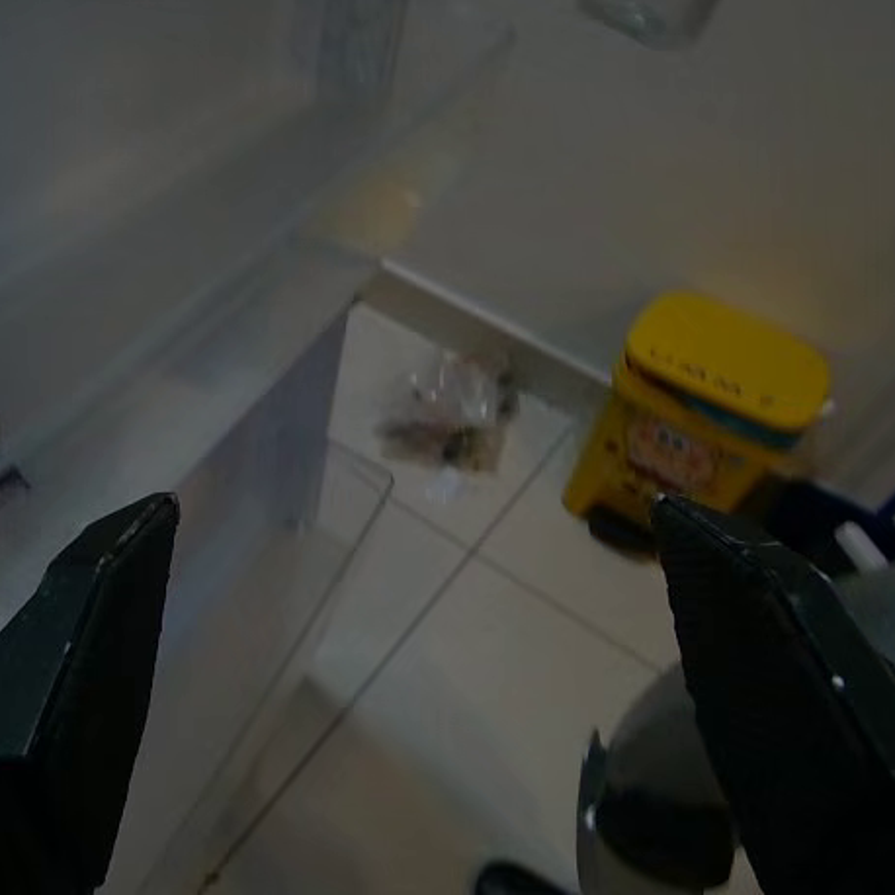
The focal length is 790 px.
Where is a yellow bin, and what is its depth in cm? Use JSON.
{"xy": [720, 391], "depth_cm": 89.6}
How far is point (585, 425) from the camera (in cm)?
125.6
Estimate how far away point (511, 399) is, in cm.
126.9
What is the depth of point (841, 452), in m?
1.032
